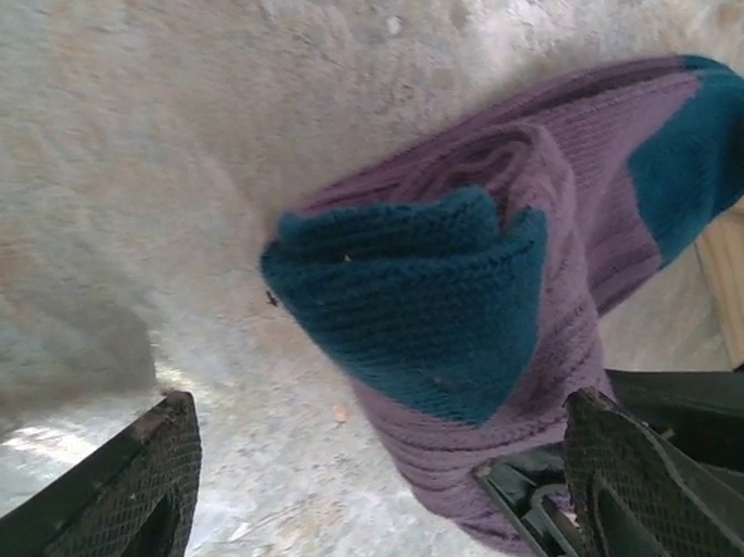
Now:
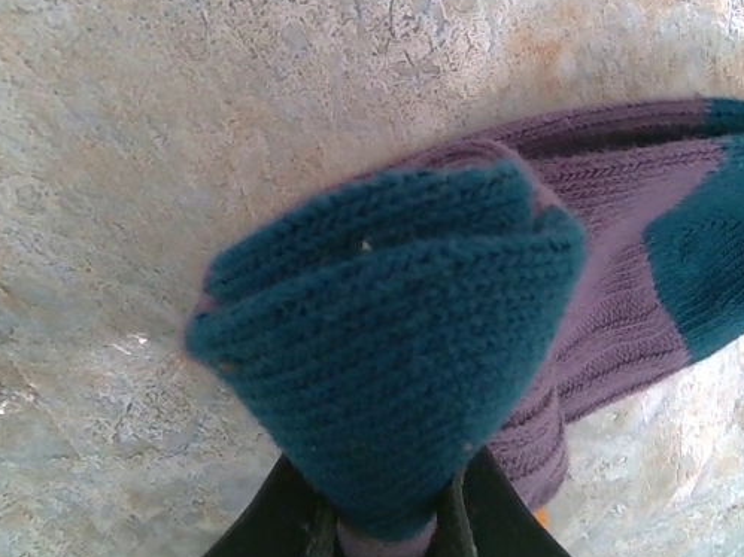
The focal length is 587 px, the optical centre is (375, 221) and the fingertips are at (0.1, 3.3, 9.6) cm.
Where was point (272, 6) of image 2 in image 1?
[307, 60]
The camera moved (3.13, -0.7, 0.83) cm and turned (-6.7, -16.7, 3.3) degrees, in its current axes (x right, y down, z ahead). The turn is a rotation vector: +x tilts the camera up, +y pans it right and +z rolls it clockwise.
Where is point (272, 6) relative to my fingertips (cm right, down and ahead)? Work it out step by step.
Same point in image 1: (307, 60)
Lens distortion: small
With the camera's turn undone = (307, 60) rotated by (6.7, 16.7, -3.3) degrees = (469, -19)
Disparity in x = 469 - 272 = 197 px
Pixels from centre = 469 - 375 = 94 px
Depth = (focal length · move right - pixels from centre · move ahead) / disparity = (587 · 3.13 - 94 · 0.83) / 197 = (1837.31 - 78.02) / 197 = 1759.29 / 197 = 8.9 cm
Right of the camera = (x - centre x) · depth / focal length = (272 - 375) · 8.9 / 587 = -1.6 cm
Down from the camera = (y - centre y) · depth / focal length = (6 - 221) · 8.9 / 587 = -3.3 cm
From the fingertips = (right, down, depth) - fingertips = (-1.6, -3.3, 8.9) - (0.1, 3.3, 9.6) = (-1.7, -6.6, -0.7) cm
Between the fingers? no
